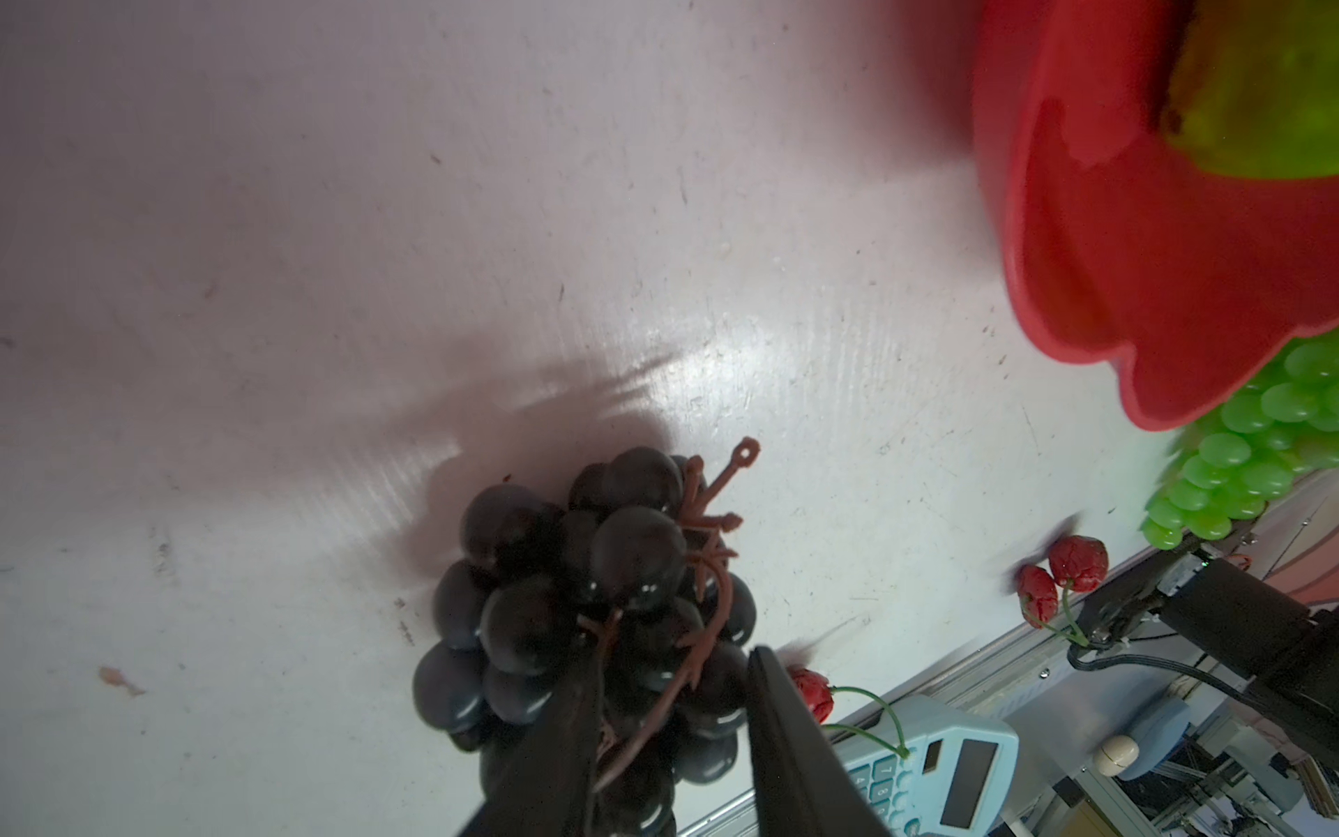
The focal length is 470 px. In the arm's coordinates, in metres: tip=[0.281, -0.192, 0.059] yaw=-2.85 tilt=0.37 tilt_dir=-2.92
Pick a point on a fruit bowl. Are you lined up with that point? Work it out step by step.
Fruit bowl: pixel (1169, 268)
Where the gripper would land: (668, 683)
Gap right in the image ≈ 0.176 m
Gap up in the image ≈ 0.058 m
Image right, in the arm's axes = (cos(yaw), sin(yaw)) = (cos(-2.85), sin(-2.85)) = (-0.958, -0.287)
Image up, in the arm's axes = (-sin(yaw), cos(yaw)) = (0.287, -0.958)
Move = gap right × image right + gap up × image up = 0.176 × (-0.958, -0.287) + 0.058 × (0.287, -0.958) = (-0.152, -0.106) m
Target = tip + move = (0.281, -0.192) + (-0.152, -0.106) = (0.129, -0.298) m
Length of the move = √((-0.152)² + (-0.106)²) = 0.185 m
Lined up (within 0.02 m)? 0.185 ≥ 0.02, so no
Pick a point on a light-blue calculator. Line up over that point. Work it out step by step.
Light-blue calculator: pixel (941, 792)
Where the gripper would land: (668, 683)
Gap right in the image ≈ 0.199 m
Gap up in the image ≈ -0.254 m
Image right, in the arm's axes = (cos(yaw), sin(yaw)) = (cos(-2.85), sin(-2.85)) = (-0.958, -0.287)
Image up, in the arm's axes = (-sin(yaw), cos(yaw)) = (0.287, -0.958)
Move = gap right × image right + gap up × image up = 0.199 × (-0.958, -0.287) + (-0.254) × (0.287, -0.958) = (-0.264, 0.186) m
Target = tip + move = (0.281, -0.192) + (-0.264, 0.186) = (0.017, -0.006) m
Length of the move = √((-0.264)² + 0.186²) = 0.323 m
Lined up already (within 0.02 m)? 0.323 ≥ 0.02, so no
